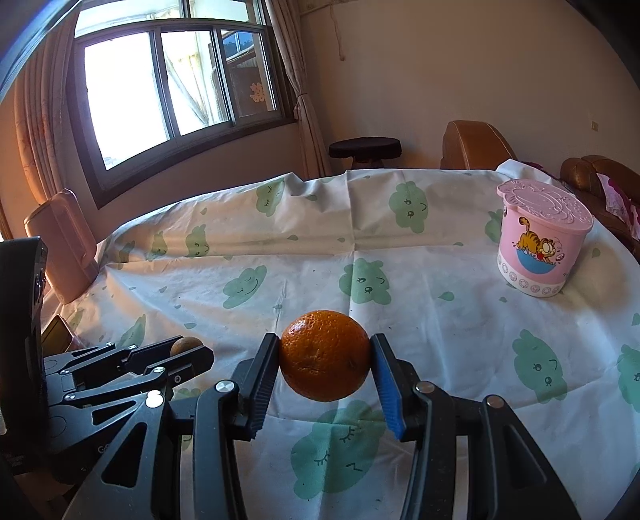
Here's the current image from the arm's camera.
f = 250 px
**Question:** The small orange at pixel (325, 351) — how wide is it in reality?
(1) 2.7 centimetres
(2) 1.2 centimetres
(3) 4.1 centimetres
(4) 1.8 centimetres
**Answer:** (3)

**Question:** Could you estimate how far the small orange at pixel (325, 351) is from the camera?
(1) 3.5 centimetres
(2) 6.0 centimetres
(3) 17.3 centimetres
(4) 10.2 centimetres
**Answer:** (4)

